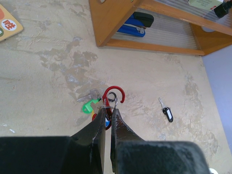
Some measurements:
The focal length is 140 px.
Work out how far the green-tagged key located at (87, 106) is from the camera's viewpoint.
30.4 centimeters

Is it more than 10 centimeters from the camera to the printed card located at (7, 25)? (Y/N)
Y

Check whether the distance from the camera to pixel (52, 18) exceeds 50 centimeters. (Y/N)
N

